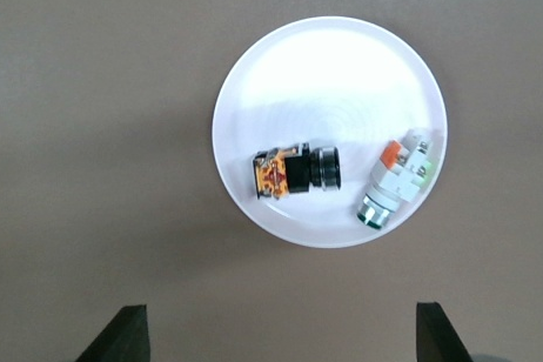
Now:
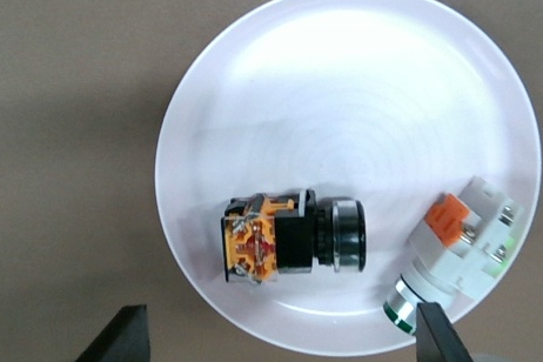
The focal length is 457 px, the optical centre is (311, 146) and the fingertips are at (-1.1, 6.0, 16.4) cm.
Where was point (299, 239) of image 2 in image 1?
[300, 170]
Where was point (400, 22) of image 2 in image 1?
[352, 37]
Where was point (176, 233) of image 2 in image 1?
[226, 173]
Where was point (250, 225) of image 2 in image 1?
[270, 163]
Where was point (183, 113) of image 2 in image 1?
[227, 100]
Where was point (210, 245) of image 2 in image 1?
[247, 179]
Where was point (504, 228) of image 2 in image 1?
[422, 155]
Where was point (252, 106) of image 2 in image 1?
[267, 94]
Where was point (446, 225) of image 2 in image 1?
[389, 157]
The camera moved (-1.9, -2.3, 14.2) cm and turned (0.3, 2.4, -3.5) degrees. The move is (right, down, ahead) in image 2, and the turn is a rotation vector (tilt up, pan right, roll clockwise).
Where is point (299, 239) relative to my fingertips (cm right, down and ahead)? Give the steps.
Same point in image 1: (300, 170)
Lens distortion: small
Without the rotation = (300, 170) rotated by (-0.3, -2.4, 3.5) degrees = (279, 171)
Shift in y = 171 - 239 = -68 px
Pixels from centre = 171 - 146 = 25 px
Depth = (focal length · move down - pixels from centre · move ahead) / shift = (457 · (-2.3) - 25 · 14.2) / (-68) = (-1051.1 - 355) / (-68) = -1406.1 / (-68) = 20.7 cm
Right of the camera = (x - centre x) · depth / focal length = (299 - 311) · 20.7 / 457 = -0.5 cm
Down from the camera = (y - centre y) · depth / focal length = (239 - 146) · 20.7 / 457 = 4.2 cm
From the fingertips = (right, down, depth) - fingertips = (-0.5, 4.2, 20.7) - (-1.1, 6.0, 16.4) = (0.6, -1.8, 4.3) cm
Between the fingers? no
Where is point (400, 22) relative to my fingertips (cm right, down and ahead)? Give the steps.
Same point in image 1: (352, 37)
Lens distortion: small
Without the rotation = (352, 37) rotated by (-0.3, -2.4, 3.5) degrees = (339, 42)
Shift in x = 339 - 400 = -61 px
Pixels from centre = 339 - 311 = 28 px
Depth = (focal length · move right - pixels from centre · move ahead) / shift = (457 · (-1.9) - 28 · 14.2) / (-61) = (-868.3 - 397.6) / (-61) = -1265.9 / (-61) = 20.8 cm
Right of the camera = (x - centre x) · depth / focal length = (400 - 311) · 20.8 / 457 = 4.1 cm
Down from the camera = (y - centre y) · depth / focal length = (22 - 146) · 20.8 / 457 = -5.6 cm
From the fingertips = (right, down, depth) - fingertips = (4.1, -5.6, 20.8) - (-1.1, 6.0, 16.4) = (5.2, -11.6, 4.4) cm
Between the fingers? no
